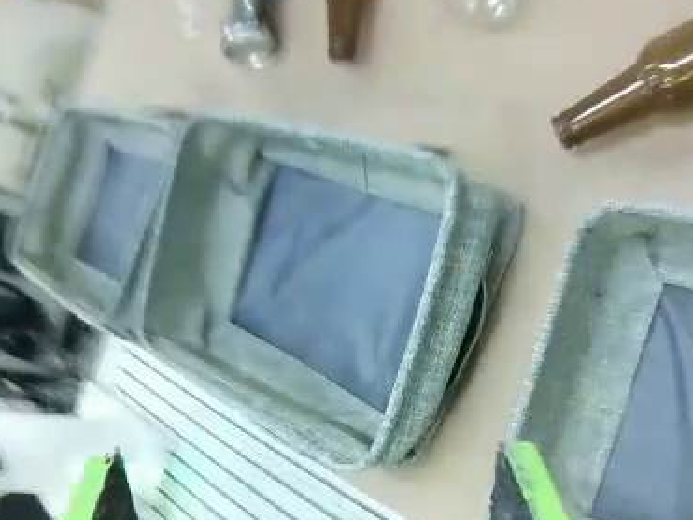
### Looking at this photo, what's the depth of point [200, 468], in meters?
0.85 meters

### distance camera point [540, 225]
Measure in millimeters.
484 millimeters

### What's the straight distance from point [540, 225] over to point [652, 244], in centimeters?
9 centimeters

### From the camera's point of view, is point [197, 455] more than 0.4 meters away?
yes

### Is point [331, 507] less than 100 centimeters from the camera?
yes

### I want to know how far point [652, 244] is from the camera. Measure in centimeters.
41 centimeters

